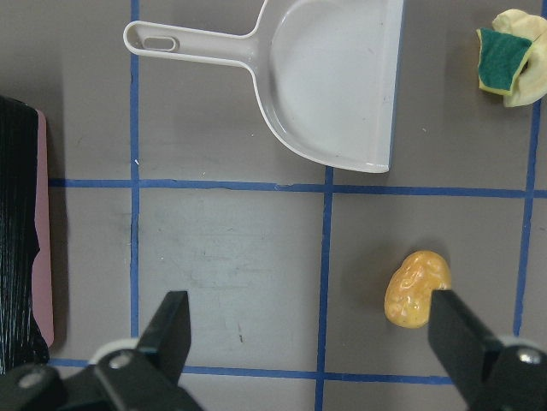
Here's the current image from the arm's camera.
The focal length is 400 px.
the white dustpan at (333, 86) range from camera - 471 millimeters
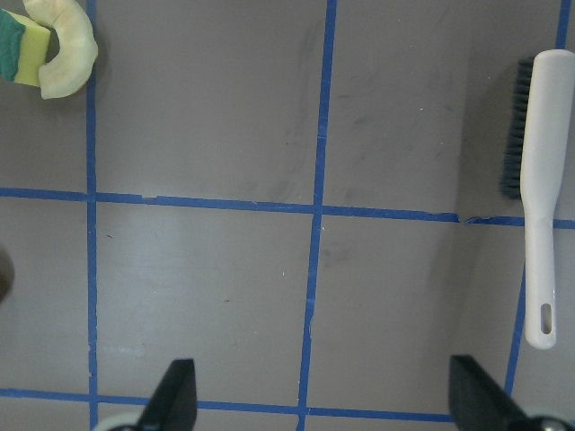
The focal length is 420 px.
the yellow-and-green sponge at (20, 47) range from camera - 388 millimeters
